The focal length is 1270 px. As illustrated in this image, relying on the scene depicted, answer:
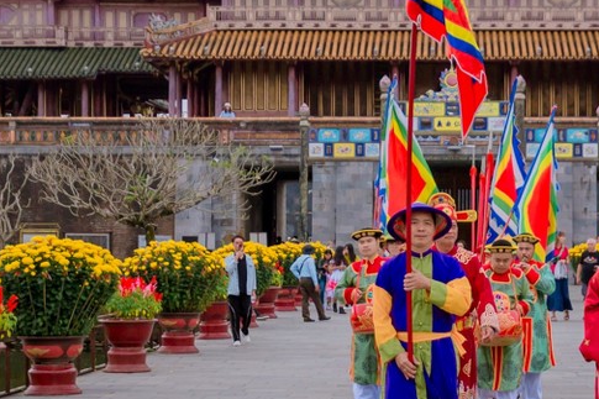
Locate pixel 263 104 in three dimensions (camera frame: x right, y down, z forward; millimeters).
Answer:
(-1064, -2864, 38481)

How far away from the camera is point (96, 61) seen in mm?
41645

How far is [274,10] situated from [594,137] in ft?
36.1

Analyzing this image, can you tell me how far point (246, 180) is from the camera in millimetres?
34108

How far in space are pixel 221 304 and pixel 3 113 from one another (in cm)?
2675

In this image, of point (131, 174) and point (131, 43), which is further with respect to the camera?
point (131, 43)

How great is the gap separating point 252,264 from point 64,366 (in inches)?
250

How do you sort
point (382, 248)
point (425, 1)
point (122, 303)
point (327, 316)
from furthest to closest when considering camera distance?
point (327, 316), point (122, 303), point (382, 248), point (425, 1)

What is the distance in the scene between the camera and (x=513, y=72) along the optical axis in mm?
37204

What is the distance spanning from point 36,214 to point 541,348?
89.5 ft

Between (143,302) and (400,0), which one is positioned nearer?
(143,302)

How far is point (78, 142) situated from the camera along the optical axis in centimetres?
3474

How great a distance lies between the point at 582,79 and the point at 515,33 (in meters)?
2.45

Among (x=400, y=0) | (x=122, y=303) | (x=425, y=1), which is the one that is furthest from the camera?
(x=400, y=0)

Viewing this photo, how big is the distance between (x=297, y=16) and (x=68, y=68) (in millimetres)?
7649

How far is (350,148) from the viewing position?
34914 millimetres

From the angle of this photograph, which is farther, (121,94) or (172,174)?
(121,94)

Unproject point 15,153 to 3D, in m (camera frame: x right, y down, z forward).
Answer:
(-7.81, -1.28, 36.10)

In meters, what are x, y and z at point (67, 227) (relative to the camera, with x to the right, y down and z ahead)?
(-6.51, 0.79, 36.71)

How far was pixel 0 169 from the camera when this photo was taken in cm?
3622

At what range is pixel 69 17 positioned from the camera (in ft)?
142

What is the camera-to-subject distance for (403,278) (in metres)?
7.09

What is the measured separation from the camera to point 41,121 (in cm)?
3598
